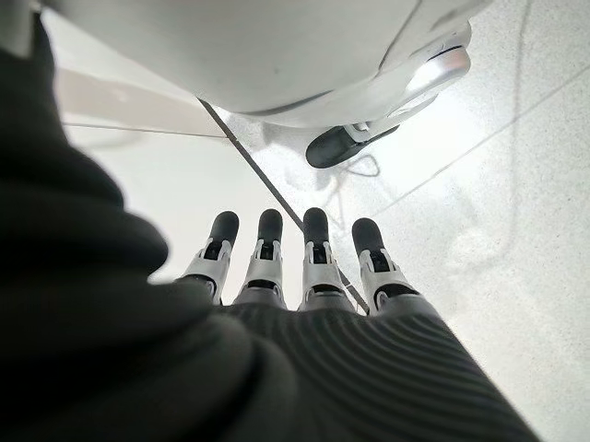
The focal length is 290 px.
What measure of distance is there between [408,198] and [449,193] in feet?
0.215

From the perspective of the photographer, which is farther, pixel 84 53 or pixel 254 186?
pixel 254 186

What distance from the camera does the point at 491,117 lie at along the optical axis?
0.493 metres

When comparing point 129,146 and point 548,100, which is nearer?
point 129,146

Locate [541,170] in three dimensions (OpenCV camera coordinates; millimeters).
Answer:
(435, -53, 487)

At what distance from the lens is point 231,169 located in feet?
1.635

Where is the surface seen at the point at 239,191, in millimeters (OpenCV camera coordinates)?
(-59, -20, 467)

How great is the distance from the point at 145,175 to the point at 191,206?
2.32 inches

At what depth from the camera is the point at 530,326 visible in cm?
52.4

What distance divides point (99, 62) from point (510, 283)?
73.9 centimetres

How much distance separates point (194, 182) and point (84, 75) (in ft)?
0.567

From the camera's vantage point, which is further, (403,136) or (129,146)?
(403,136)

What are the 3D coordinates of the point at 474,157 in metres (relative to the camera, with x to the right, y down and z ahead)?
(0.342, -0.080, 0.509)

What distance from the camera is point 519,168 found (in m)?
0.494

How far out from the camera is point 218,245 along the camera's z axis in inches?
4.72

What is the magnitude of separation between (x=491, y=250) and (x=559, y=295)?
12.6 cm

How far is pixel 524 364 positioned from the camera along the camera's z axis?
53.7 cm

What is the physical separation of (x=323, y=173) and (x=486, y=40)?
1.096 ft

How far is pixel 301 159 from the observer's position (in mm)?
590

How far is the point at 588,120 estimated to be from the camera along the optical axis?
0.459m

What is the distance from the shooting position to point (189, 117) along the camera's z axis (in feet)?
1.665
